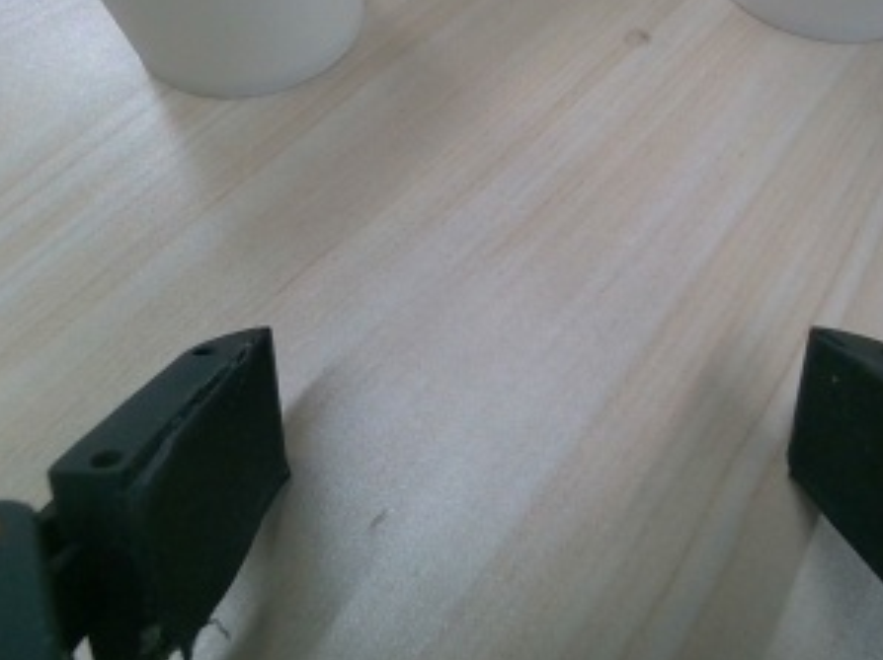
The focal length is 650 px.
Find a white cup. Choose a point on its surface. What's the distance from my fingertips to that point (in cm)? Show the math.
Where the fingertips would meet: at (529, 365), depth ≈ 11.4 cm
White cup: at (235, 31), depth ≈ 12.7 cm
Forward = object depth - fingertip depth = 12.7 - 11.4 = 1.3 cm
Right of the fingertips ≈ -5.7 cm
Down from the fingertips ≈ -6.6 cm
Straight-line distance = √(forward² + right² + down²) = √(1.3² + (-5.7)² + (-6.6)²) = 8.8 cm
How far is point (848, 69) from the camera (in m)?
0.149
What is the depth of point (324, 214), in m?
0.130
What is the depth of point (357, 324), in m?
0.118
